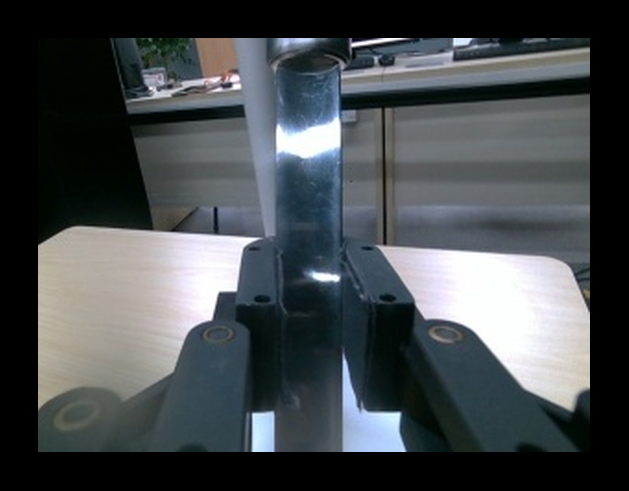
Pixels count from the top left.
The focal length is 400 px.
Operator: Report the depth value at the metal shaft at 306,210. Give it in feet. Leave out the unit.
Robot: 0.3
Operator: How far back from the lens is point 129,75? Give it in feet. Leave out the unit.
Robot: 6.4
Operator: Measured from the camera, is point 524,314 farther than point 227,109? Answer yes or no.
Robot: no
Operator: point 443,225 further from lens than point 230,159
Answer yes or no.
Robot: yes
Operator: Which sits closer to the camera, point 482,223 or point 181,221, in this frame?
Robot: point 482,223
